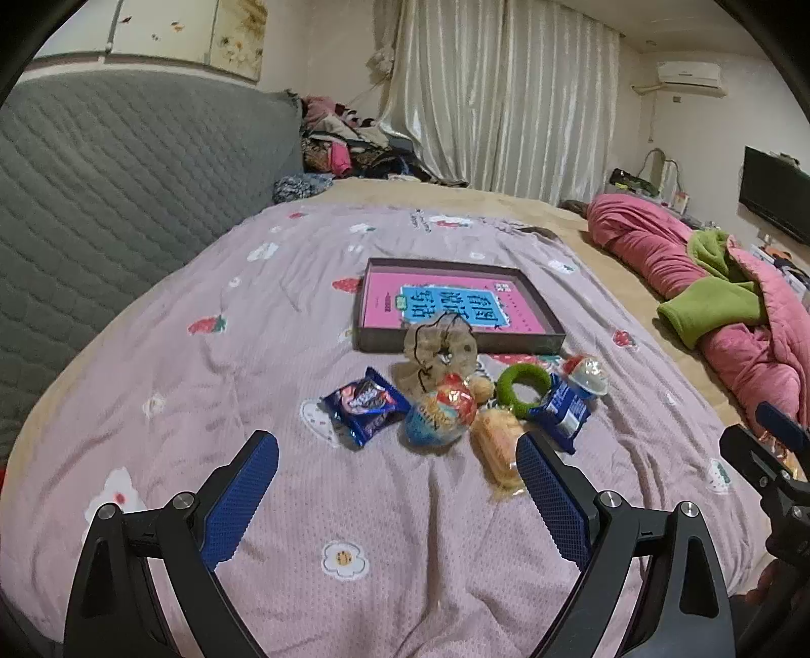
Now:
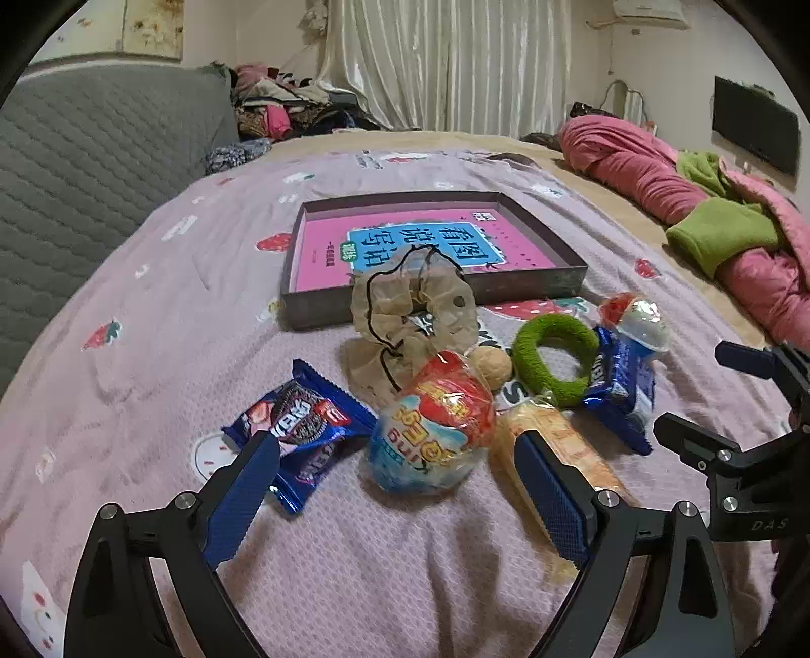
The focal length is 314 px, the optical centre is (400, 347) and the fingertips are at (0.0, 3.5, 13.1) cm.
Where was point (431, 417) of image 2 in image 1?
[442, 401]
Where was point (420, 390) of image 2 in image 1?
[438, 388]
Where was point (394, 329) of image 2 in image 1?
[428, 359]
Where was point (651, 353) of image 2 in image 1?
[590, 395]
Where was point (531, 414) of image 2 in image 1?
[496, 413]
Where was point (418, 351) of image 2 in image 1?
[440, 373]
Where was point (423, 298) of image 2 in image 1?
[447, 344]
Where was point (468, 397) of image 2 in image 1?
[462, 395]
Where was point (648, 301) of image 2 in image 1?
[597, 361]
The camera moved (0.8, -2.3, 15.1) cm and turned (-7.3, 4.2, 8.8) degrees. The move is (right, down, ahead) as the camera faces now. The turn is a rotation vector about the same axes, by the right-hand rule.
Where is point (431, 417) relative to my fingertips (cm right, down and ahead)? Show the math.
Match in image 1: (442, 401)
Lens distortion: small
Without the rotation = (442, 401) rotated by (7.3, -4.2, -8.8) degrees = (423, 355)
Parallax in y = 355 - 417 = -62 px
Pixels from centre = 355 - 347 = 8 px
Depth = (focal length * move down - pixels from centre * move ahead) / parallax = (314 * (-2.3) - 8 * 15.1) / (-62) = (-722.2 - 120.8) / (-62) = -843 / (-62) = 13.6 cm
Right of the camera = (x - centre x) * depth / focal length = (431 - 400) * 13.6 / 314 = 1.3 cm
Down from the camera = (y - centre y) * depth / focal length = (417 - 347) * 13.6 / 314 = 3.0 cm
Offset = (right, down, depth) - fingertips = (1.3, 3.0, 13.6) - (0.0, 3.5, 13.1) = (1.3, -0.5, 0.5) cm
If I closed now, would that point be between the fingertips? maybe
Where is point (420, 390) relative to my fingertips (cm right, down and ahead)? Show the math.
Match in image 1: (438, 388)
Lens distortion: small
Without the rotation = (438, 388) rotated by (7.3, -4.2, -8.8) degrees = (417, 343)
Parallax in y = 343 - 390 = -47 px
Pixels from centre = 343 - 347 = -4 px
Depth = (focal length * move down - pixels from centre * move ahead) / parallax = (314 * (-2.3) - (-4) * 15.1) / (-47) = (-722.2 - (-60.4)) / (-47) = -661.8 / (-47) = 14.1 cm
Right of the camera = (x - centre x) * depth / focal length = (420 - 400) * 14.1 / 314 = 0.9 cm
Down from the camera = (y - centre y) * depth / focal length = (390 - 347) * 14.1 / 314 = 1.9 cm
Offset = (right, down, depth) - fingertips = (0.9, 1.9, 14.1) - (0.0, 3.5, 13.1) = (0.9, -1.6, 1.0) cm
If I closed now, would that point be between the fingertips? maybe
